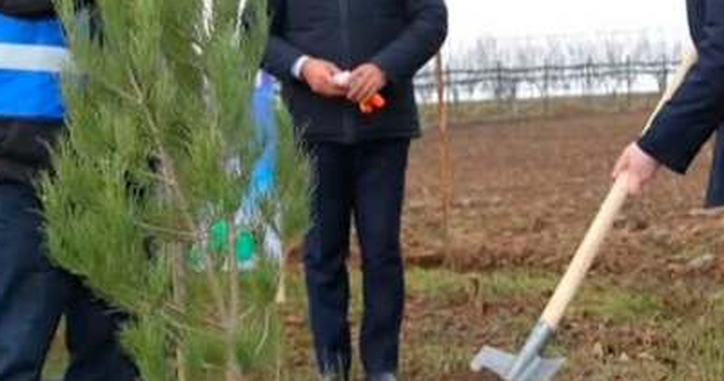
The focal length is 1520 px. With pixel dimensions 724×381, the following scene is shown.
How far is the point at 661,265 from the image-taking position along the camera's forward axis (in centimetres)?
905

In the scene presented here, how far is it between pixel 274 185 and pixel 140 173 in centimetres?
28

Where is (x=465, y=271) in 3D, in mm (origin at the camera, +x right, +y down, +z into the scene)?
(656, 512, 9610)

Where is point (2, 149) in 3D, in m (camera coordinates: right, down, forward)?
(-0.83, -0.10, 3.57)

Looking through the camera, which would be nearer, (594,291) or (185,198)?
(185,198)

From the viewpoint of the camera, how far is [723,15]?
12.8 ft

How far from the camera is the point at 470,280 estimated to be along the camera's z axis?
28.8 feet

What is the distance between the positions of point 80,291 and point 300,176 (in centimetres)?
86

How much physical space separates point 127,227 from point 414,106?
8.49ft

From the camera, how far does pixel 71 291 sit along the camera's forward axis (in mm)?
3750

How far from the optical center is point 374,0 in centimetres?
551

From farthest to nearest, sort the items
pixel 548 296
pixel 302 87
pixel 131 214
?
pixel 548 296
pixel 302 87
pixel 131 214

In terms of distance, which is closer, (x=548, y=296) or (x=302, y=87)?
(x=302, y=87)

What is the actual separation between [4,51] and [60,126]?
0.21m

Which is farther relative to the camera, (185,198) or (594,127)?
(594,127)

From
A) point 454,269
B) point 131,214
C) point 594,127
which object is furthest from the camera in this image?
point 594,127

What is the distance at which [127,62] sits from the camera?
3.07 metres

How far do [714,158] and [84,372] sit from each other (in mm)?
1829

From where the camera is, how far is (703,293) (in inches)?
268

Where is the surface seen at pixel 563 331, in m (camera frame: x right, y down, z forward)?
(0.89, 0.62, 6.71)

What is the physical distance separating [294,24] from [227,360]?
2.56m

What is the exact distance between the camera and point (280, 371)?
338cm

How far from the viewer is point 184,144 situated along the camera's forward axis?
3.10m
